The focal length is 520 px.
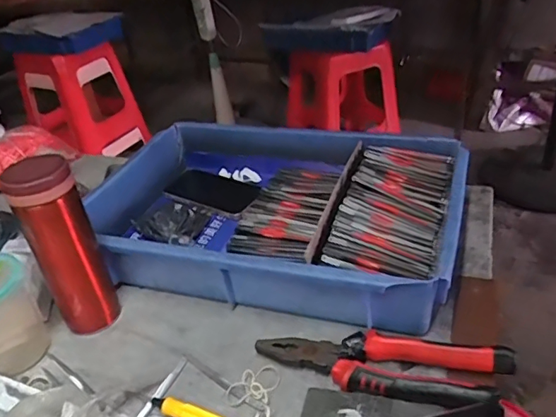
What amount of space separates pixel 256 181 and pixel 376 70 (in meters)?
1.489

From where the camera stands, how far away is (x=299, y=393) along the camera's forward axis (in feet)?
1.514

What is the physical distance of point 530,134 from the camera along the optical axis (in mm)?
2299

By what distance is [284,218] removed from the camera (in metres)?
0.645

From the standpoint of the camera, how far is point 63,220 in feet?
1.641

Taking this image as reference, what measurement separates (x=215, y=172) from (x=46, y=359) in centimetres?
37.4

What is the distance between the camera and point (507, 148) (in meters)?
2.332

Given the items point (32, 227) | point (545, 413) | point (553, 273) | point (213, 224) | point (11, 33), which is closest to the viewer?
point (32, 227)

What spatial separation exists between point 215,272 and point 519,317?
991 mm

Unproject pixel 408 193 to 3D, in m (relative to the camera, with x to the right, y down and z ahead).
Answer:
(0.154, -0.018, 0.610)

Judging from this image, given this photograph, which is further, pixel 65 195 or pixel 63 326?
pixel 63 326

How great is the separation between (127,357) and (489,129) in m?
2.244

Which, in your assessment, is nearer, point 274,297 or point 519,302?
point 274,297

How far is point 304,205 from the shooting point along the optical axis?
667 millimetres

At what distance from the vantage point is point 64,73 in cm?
210.1

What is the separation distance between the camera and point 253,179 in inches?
31.28

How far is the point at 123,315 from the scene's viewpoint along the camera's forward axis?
0.579m

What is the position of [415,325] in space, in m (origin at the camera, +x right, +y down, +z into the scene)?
(0.133, 0.112, 0.498)

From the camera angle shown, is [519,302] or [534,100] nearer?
[519,302]

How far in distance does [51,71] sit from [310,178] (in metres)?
1.735

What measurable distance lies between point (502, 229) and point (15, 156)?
59.12 inches

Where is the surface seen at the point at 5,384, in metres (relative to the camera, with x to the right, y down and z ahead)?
(-0.263, 0.170, 0.506)

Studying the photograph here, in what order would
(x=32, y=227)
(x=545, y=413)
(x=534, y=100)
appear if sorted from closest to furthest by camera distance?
(x=32, y=227) < (x=545, y=413) < (x=534, y=100)
